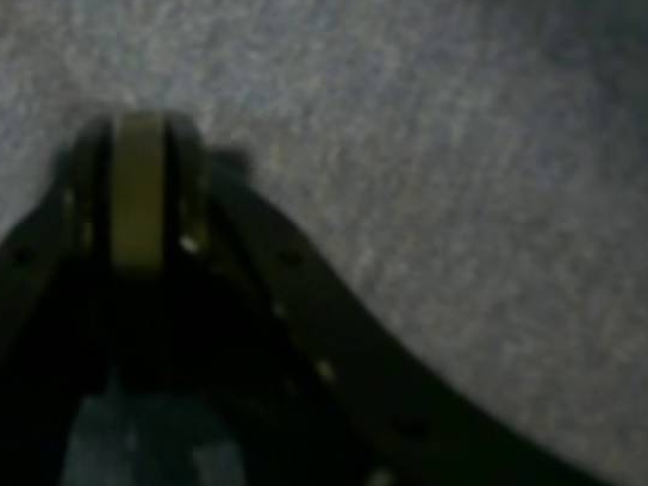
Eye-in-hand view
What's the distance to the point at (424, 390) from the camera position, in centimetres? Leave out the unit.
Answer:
6.7
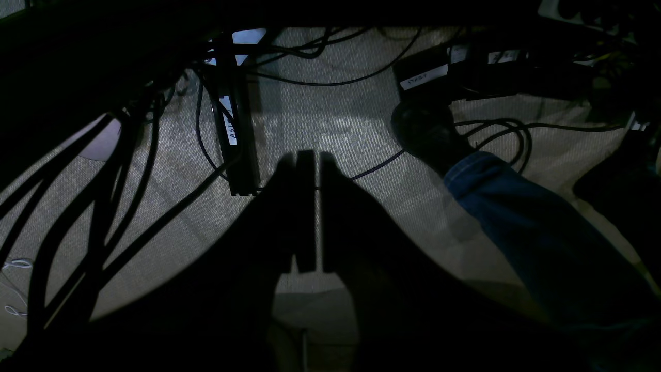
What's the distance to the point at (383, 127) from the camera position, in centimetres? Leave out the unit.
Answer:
60.8
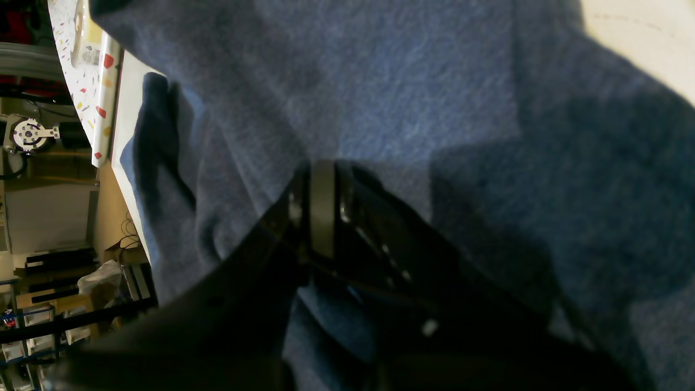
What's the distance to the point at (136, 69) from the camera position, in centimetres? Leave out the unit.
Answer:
28.5
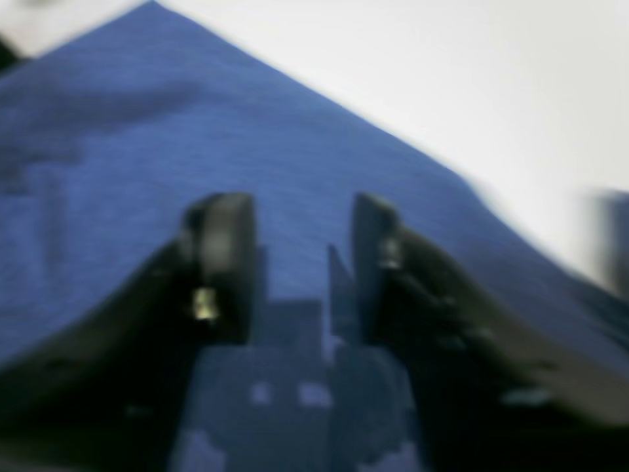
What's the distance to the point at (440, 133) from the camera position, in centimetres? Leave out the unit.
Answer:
18.3
